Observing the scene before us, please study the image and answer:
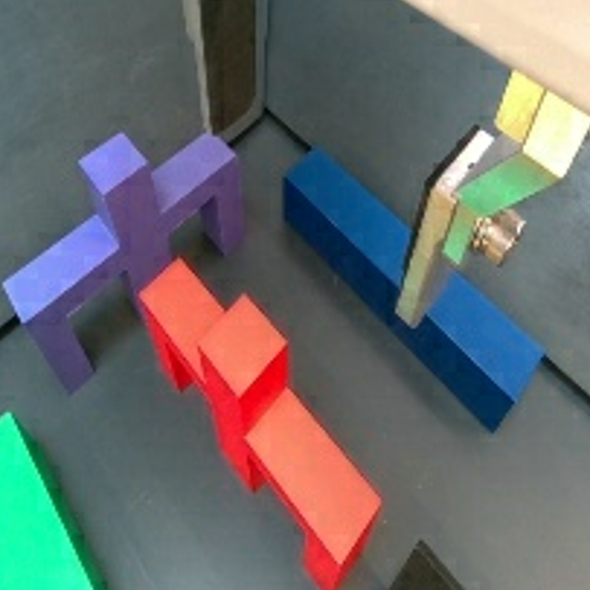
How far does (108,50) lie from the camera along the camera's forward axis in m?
0.34

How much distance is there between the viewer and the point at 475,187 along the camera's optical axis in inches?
3.98

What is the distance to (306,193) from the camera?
13.47 inches

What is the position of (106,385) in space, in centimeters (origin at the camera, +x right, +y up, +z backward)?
(-13.0, -4.6, -31.0)

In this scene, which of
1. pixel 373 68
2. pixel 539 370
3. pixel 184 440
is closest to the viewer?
pixel 184 440

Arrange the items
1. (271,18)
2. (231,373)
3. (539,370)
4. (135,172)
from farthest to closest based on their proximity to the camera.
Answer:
(271,18) > (539,370) > (135,172) > (231,373)

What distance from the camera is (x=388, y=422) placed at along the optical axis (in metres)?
0.30

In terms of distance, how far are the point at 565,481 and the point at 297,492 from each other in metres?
0.18

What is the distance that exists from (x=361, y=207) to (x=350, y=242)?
2.5cm

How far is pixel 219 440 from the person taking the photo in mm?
280

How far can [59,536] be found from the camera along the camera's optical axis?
0.758ft

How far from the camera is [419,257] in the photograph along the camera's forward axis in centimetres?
12.0

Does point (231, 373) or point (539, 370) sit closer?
point (231, 373)

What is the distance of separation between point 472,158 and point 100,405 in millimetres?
272

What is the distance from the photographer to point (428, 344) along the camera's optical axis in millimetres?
308

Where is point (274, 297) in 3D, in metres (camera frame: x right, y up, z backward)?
(-0.015, -0.001, -0.344)

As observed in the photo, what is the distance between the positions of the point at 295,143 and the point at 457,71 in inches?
5.85

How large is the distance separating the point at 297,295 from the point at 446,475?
13.8 cm

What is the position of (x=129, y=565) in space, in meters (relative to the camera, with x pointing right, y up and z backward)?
(-0.095, -0.116, -0.260)

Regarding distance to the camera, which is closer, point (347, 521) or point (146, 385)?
point (347, 521)

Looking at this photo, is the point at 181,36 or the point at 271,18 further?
the point at 271,18

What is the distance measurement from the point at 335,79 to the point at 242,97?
0.876 feet

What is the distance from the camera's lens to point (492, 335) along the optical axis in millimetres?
289
